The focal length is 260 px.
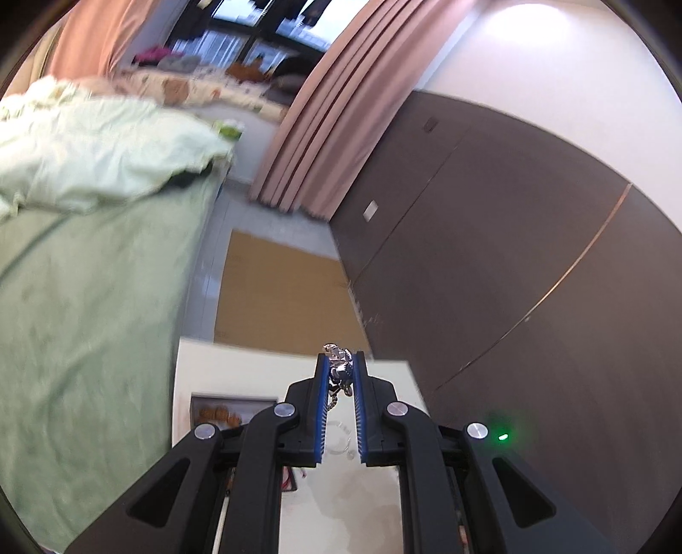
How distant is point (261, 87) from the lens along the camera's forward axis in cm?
151.4

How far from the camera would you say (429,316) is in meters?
0.98

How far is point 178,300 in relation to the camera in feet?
1.31

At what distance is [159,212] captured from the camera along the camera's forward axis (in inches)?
19.27

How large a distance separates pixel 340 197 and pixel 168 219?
1.41m

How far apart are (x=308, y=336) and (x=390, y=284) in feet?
1.47

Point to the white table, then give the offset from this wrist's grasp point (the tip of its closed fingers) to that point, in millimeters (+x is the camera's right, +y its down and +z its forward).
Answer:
(238, 375), offset (-152, 89, 224)

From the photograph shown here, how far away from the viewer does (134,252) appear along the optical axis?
0.38 metres

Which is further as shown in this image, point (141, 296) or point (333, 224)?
point (333, 224)

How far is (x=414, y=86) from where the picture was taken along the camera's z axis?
4.164 ft

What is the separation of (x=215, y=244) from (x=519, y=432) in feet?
4.83

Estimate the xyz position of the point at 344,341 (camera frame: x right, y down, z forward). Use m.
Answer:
(0.014, 0.226, 1.189)

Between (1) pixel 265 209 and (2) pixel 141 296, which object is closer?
(2) pixel 141 296

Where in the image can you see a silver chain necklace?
(338,369)

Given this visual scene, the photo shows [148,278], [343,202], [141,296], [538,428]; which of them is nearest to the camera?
[141,296]

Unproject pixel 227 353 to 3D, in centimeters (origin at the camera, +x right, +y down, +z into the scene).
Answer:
(-17.4, 9.5, 37.0)

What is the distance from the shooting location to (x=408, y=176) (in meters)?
1.25

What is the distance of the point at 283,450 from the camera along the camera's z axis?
0.07 metres

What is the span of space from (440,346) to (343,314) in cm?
55.7
